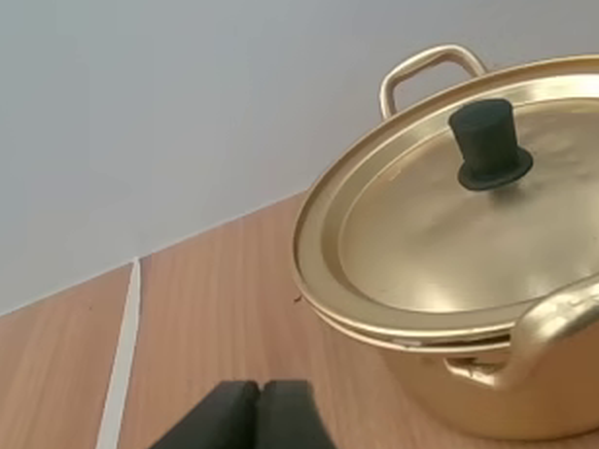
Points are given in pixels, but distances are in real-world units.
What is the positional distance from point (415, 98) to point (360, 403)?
0.758 ft

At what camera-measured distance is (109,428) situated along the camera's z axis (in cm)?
38.1

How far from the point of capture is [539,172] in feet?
0.869

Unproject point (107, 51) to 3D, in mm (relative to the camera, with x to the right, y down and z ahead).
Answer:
(-112, -101, 455)

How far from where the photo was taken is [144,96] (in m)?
0.471

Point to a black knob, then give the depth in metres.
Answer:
[489,144], 0.263 metres

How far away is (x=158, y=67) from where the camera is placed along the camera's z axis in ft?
1.516

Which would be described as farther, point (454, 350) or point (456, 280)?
point (456, 280)

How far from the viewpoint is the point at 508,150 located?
0.873 ft

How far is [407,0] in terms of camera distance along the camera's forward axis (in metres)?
0.452

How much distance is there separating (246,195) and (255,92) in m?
0.072

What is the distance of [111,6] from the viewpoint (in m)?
0.443

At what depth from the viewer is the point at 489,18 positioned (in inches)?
18.13

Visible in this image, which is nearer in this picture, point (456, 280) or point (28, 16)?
point (456, 280)

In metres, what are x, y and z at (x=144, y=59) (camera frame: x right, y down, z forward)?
(-0.091, -0.098, 0.459)

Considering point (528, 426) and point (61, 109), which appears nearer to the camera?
point (528, 426)

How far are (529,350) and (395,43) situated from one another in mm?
308

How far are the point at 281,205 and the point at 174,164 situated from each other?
7.4 cm
